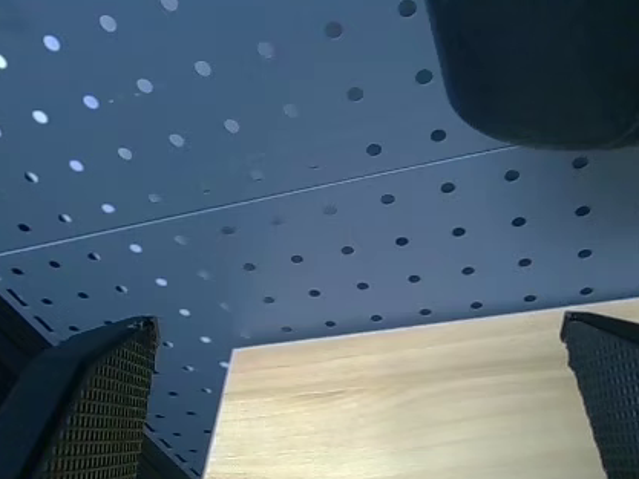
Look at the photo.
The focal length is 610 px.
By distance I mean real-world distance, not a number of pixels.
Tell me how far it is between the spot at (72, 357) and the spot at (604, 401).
7.6 cm.
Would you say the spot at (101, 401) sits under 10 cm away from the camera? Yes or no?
Yes.
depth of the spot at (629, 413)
8.3 cm.
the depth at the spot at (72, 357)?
7.7 cm.
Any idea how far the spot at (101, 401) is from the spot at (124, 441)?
1.1 cm.
